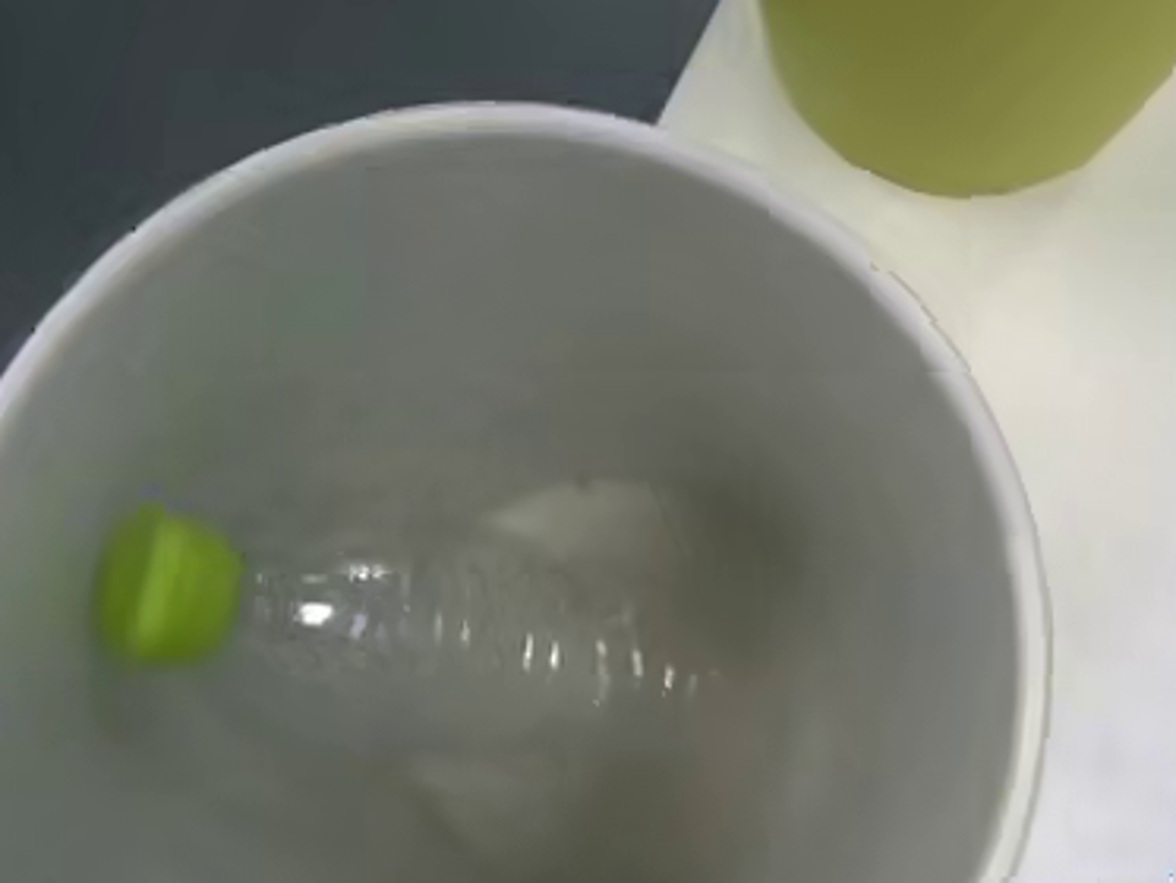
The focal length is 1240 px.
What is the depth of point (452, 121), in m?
0.237
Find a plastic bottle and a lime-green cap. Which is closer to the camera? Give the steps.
Plastic bottle: at (436, 638), depth ≈ 39.9 cm
Lime-green cap: at (168, 588), depth ≈ 27.9 cm
Comparison: 27.9 < 39.9
Answer: lime-green cap
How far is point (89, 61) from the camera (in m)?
0.514
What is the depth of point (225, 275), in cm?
25.3
